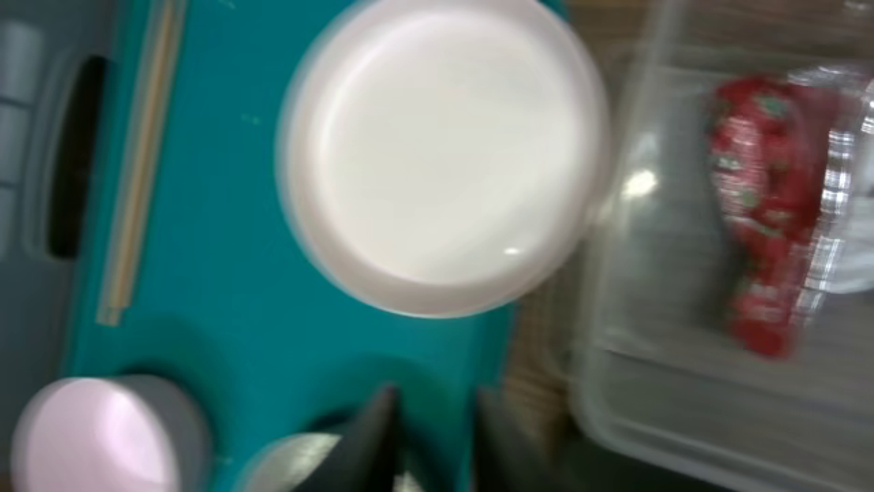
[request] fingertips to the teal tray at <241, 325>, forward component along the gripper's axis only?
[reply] 18.2 cm
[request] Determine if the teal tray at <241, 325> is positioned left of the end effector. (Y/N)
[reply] Y
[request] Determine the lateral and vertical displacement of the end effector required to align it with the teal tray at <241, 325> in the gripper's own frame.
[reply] left by 13.4 cm / down by 10.7 cm
